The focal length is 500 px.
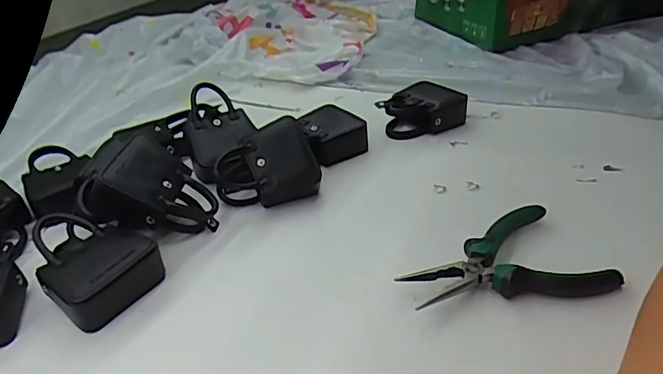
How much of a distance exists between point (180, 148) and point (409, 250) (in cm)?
28.7

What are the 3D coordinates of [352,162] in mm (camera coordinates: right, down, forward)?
(23, -27, 548)

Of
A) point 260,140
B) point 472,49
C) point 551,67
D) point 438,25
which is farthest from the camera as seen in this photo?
point 438,25

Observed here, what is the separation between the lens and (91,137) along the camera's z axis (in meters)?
0.626

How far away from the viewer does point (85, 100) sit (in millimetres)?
695

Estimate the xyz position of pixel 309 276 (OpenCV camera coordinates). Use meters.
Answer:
(-0.019, 0.076, 0.426)

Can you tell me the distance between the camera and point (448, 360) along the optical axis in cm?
32.7

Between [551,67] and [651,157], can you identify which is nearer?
[651,157]

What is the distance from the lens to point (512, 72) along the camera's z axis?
73.8cm

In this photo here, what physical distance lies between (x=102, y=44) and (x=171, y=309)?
0.695 meters

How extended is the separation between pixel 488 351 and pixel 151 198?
28.8 cm

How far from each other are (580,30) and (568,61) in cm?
17.0

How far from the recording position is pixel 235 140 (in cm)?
50.9

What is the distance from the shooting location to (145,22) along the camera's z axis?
3.159 ft

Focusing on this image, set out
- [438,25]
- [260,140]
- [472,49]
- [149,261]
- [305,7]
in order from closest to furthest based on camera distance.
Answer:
[149,261], [260,140], [472,49], [438,25], [305,7]

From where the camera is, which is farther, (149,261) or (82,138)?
(82,138)

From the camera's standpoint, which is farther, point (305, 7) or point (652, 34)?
point (305, 7)

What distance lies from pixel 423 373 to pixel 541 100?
1.504 feet

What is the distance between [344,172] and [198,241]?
0.167m

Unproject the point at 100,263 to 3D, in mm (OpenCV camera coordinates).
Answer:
(-173, 58, 378)

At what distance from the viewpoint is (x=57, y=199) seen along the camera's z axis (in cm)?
47.6

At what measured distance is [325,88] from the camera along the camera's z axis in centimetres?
72.3

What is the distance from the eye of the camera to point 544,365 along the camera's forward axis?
32.7 centimetres
